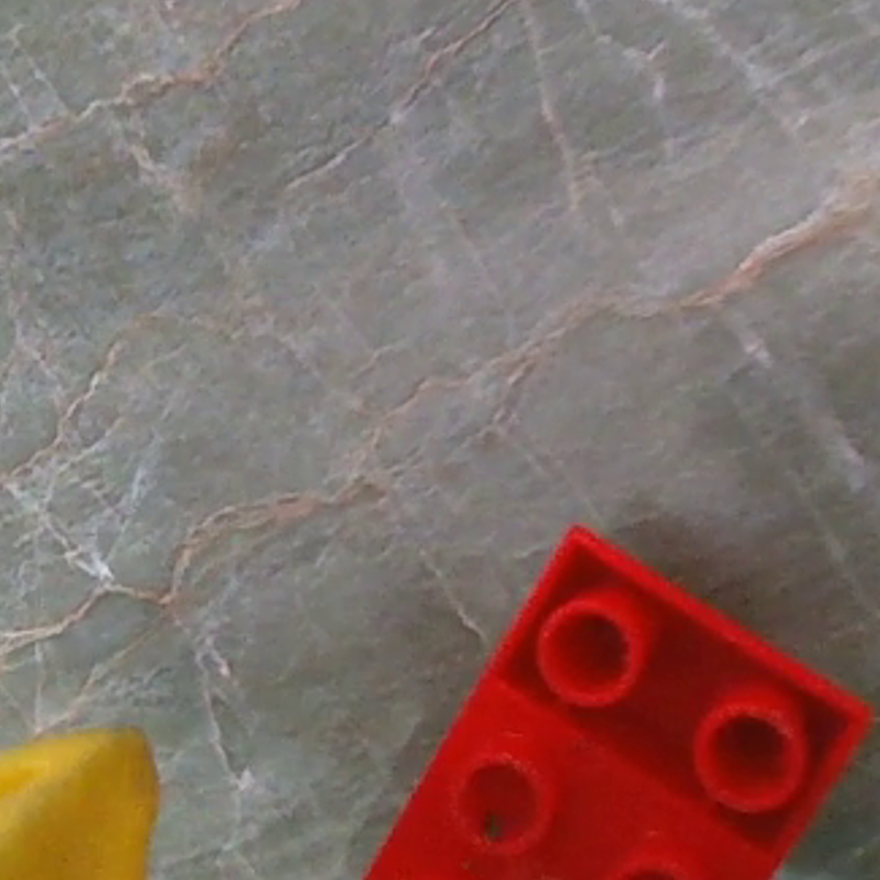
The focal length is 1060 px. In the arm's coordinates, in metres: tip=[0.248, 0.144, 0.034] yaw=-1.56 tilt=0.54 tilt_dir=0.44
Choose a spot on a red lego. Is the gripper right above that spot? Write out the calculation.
Red lego: at (626, 778)
Spot straight below the gripper: (602, 781)
Offset right in the image ~ 0.002 m
Offset up in the image ~ 0.000 m
Image right, in the arm's axes = (cos(yaw), sin(yaw)) = (cos(-1.56), sin(-1.56)) = (0.011, -1.000)
Image up, in the arm's axes = (-sin(yaw), cos(yaw)) = (1.000, 0.011)
Move = offset right * image right + offset up * image up = 0.002 * (0.011, -1.000) + 0.000 * (1.000, 0.011) = (0.000, -0.002) m
New position = tip + move = (0.248, 0.144) + (0.000, -0.002) = (0.248, 0.142) m
Length of the move = sqrt(0.000**2 + (-0.002)**2) = 0.002 m
Lined up (within 0.02 m)? 0.002 < 0.02, so yes
